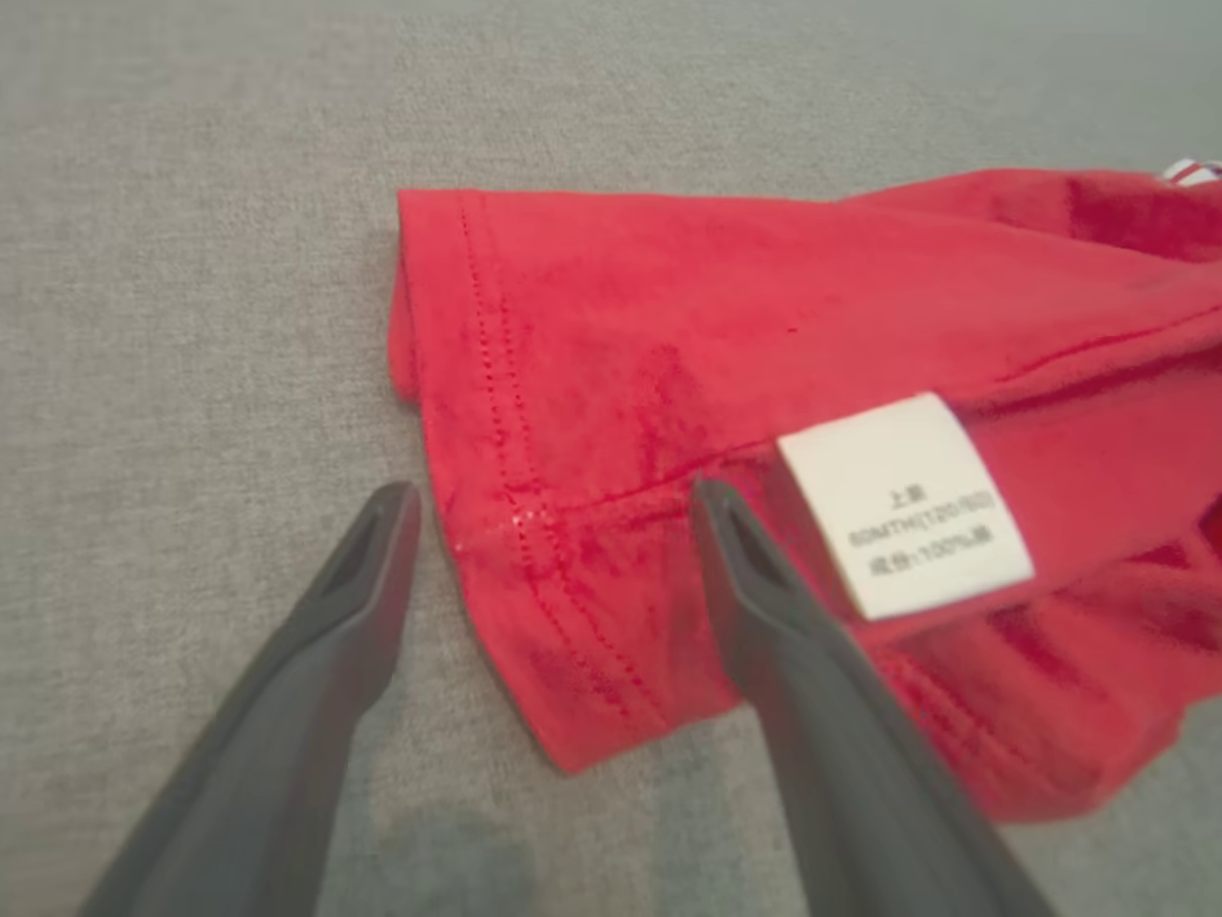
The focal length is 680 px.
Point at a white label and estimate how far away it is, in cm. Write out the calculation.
Position in the image: (895, 481)
Edge pixels: (863, 414), (953, 601)
Size in the image = √((953 - 863)² + (601 - 414)²) = 208 px
Physical size ≈ 3.1 cm
Distance from the camera = focal length · physical size / size in the image = 680 · 3.1 / 208 = 10.1 cm
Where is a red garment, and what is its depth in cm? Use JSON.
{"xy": [1177, 340], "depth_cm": 12.1}
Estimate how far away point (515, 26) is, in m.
0.226
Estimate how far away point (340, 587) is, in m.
0.086
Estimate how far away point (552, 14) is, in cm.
23.9
